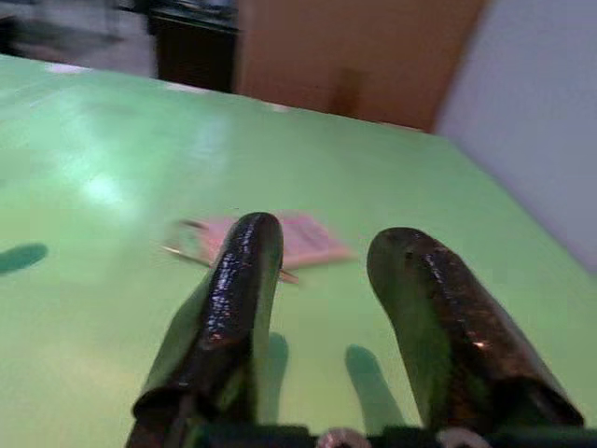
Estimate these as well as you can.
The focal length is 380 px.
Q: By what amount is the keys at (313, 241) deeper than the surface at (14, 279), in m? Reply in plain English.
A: 0.066 m farther.
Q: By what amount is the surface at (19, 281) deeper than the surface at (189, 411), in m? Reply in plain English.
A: 0.106 m farther.
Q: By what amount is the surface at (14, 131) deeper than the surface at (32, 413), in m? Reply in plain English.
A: 0.188 m farther.
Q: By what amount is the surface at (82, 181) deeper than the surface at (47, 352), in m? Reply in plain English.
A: 0.117 m farther.
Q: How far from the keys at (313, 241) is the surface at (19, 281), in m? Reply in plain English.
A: The distance is about 0.150 m.
